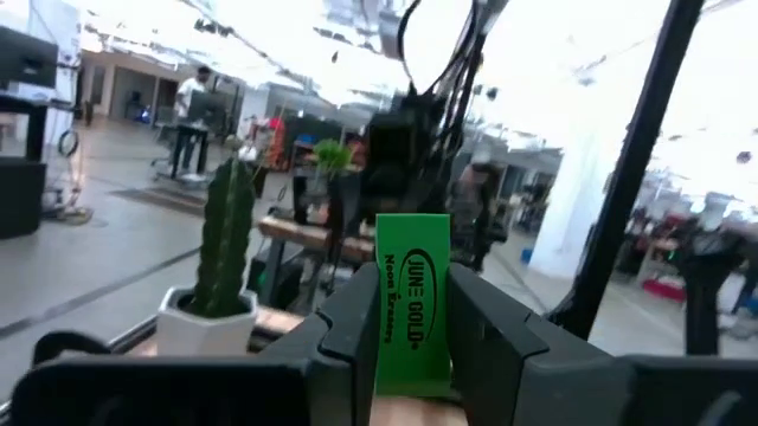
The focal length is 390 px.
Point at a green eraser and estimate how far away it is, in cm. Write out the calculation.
Position in the image: (411, 234)
Opposite edges: (413, 214), (413, 395)
Size in the image = 395 - 214 = 181 px
Physical size ≈ 4.6 cm
Distance = focal length · physical size / size in the image = 390 · 4.6 / 181 = 9.9 cm
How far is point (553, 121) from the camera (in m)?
4.947
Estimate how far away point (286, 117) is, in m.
5.461
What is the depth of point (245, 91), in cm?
545.4
